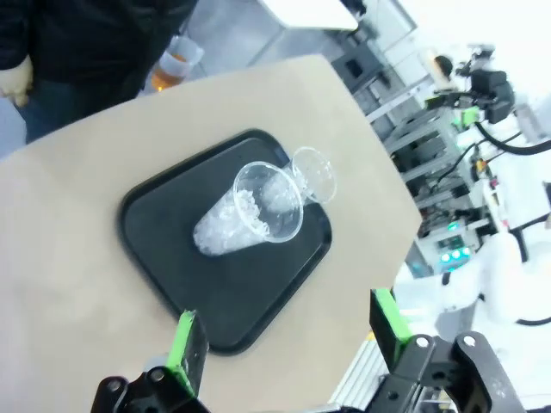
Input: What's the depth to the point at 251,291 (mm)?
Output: 461 mm
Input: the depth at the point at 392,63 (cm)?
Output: 318.4 cm
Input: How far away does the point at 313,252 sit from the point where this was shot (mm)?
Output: 567 mm
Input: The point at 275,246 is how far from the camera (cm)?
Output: 51.4 cm
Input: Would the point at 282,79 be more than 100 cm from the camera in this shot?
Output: no
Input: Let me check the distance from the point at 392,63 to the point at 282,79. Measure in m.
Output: 3.238 m
